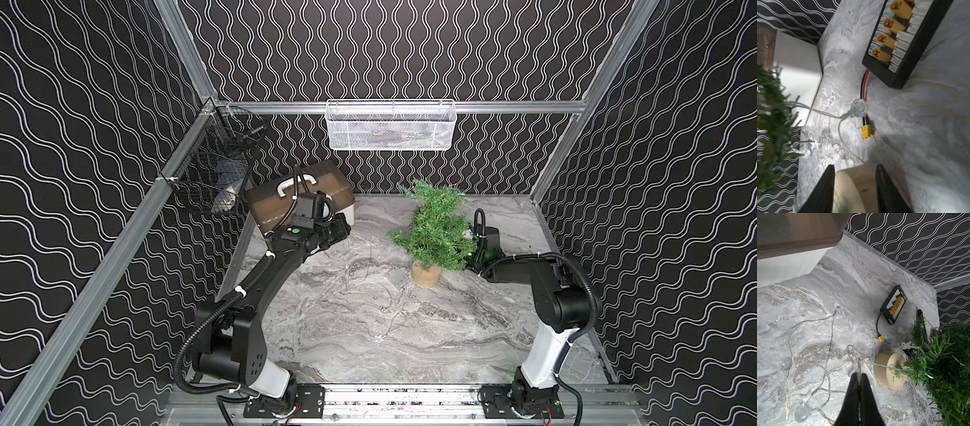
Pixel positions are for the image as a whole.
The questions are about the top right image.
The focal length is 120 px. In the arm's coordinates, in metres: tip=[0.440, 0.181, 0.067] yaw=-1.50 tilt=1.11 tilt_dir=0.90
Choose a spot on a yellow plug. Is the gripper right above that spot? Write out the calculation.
Yellow plug: at (866, 132)
Going straight down, the gripper lands at: (901, 162)
Error right in the picture ≈ -0.048 m
Error up in the picture ≈ 0.028 m
Picture right, in the arm's axes = (cos(yaw), sin(yaw)) = (cos(-1.50), sin(-1.50)) = (0.071, -0.997)
Picture up, in the arm's axes = (-sin(yaw), cos(yaw)) = (0.997, 0.071)
Move = error right × picture right + error up × picture up = -0.048 × (0.071, -0.997) + 0.028 × (0.997, 0.071) = (0.025, 0.050) m
New position = tip + move = (0.440, 0.181) + (0.025, 0.050) = (0.465, 0.231) m
Length of the move = √(0.025² + 0.050²) = 0.056 m
Lined up (within 0.02 m)? 0.056 ≥ 0.02, so no
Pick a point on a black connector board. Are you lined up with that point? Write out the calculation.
Black connector board: at (903, 42)
Going straight down, the gripper lands at: (901, 162)
Error right in the picture ≈ 0.025 m
Error up in the picture ≈ 0.109 m
Picture right, in the arm's axes = (cos(yaw), sin(yaw)) = (cos(-1.50), sin(-1.50)) = (0.071, -0.997)
Picture up, in the arm's axes = (-sin(yaw), cos(yaw)) = (0.997, 0.071)
Move = error right × picture right + error up × picture up = 0.025 × (0.071, -0.997) + 0.109 × (0.997, 0.071) = (0.110, -0.017) m
New position = tip + move = (0.440, 0.181) + (0.110, -0.017) = (0.550, 0.164) m
Length of the move = √(0.110² + (-0.017)²) = 0.111 m
Lined up (within 0.02 m)? 0.111 ≥ 0.02, so no
